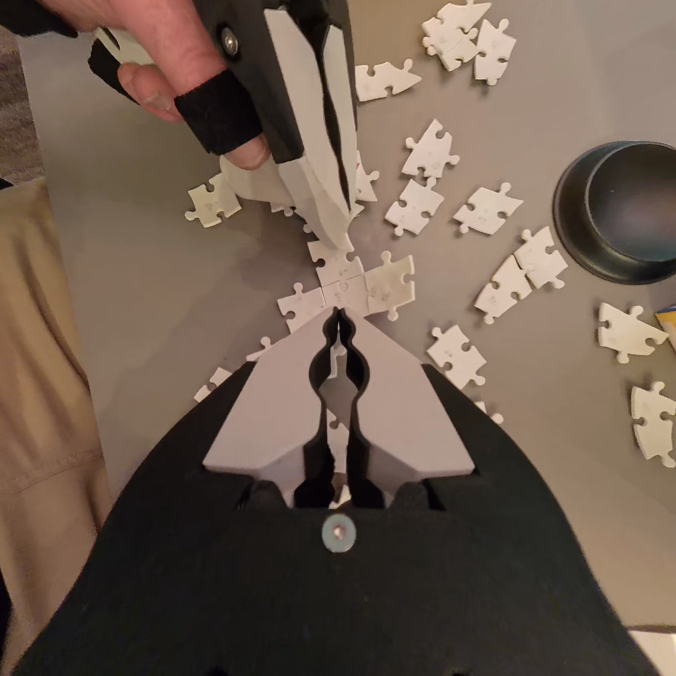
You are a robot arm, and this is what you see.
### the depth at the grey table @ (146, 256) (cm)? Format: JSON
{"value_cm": 18.2}

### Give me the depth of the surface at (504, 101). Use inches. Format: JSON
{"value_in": 7.3}

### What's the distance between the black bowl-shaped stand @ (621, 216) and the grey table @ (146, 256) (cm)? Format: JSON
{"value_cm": 28.8}

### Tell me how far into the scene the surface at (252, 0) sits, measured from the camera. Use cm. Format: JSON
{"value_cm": 8.5}

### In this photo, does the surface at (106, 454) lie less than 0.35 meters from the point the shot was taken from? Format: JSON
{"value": true}

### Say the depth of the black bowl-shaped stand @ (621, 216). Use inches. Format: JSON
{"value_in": 6.5}

